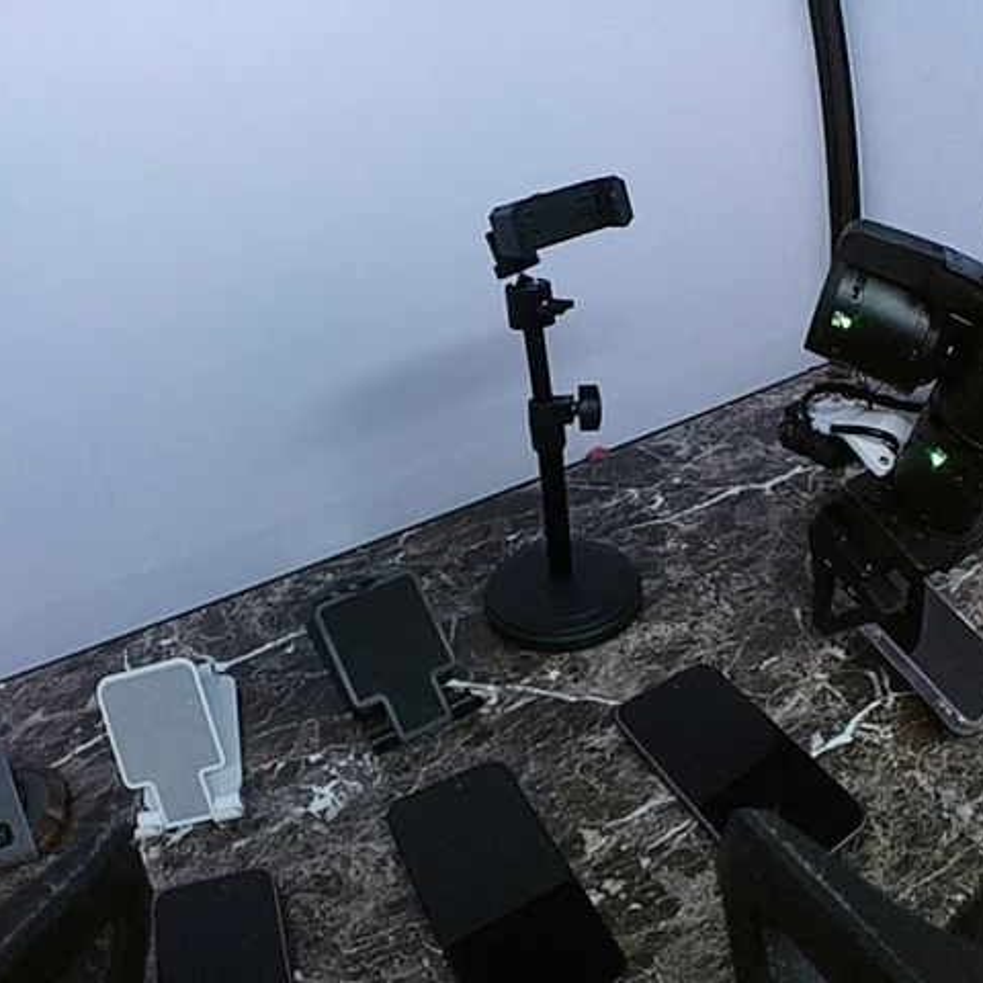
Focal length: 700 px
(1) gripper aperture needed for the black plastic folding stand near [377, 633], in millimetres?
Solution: 71
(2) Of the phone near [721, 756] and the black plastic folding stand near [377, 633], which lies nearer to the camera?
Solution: phone
